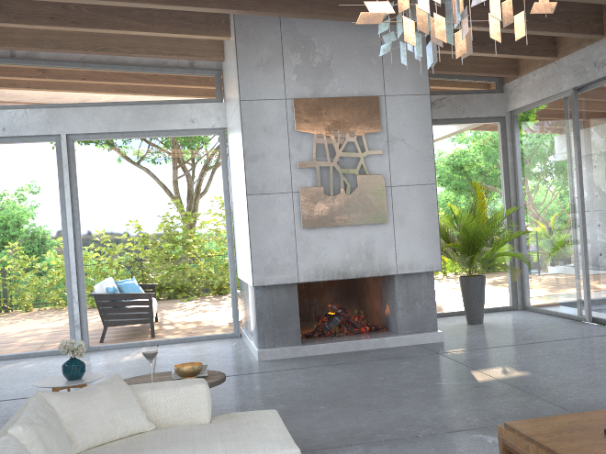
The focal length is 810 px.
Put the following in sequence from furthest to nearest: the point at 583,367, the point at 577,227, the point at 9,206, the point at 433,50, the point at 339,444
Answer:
the point at 9,206 > the point at 577,227 > the point at 583,367 > the point at 339,444 > the point at 433,50

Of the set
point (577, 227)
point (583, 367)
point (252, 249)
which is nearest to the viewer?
point (583, 367)

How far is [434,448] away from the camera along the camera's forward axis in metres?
4.68

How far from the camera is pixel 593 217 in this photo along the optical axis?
30.1 ft

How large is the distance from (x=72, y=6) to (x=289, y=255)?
3409 mm

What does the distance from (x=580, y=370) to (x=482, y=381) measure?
33.8 inches

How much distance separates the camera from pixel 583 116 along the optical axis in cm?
925

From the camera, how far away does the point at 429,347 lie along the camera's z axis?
27.6ft

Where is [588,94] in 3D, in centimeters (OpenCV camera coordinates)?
(326, -151, 912)

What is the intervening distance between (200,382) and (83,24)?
529 centimetres

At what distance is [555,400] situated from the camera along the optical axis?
221 inches

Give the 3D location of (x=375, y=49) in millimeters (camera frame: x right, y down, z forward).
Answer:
(767, -1889, 8629)

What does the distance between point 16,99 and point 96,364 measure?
3445 millimetres

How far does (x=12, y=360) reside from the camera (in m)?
9.92

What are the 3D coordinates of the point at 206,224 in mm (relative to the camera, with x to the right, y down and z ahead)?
(-1225, -34, 10476)

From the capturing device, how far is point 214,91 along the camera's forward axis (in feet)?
34.5

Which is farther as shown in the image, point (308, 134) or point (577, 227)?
point (577, 227)

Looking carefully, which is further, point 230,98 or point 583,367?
point 230,98

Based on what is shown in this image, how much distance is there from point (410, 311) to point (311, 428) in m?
3.60

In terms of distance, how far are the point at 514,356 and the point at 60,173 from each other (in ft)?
19.4

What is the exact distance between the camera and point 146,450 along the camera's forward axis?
397 cm

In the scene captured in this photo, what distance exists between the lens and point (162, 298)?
34.0 feet

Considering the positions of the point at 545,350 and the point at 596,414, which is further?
the point at 545,350
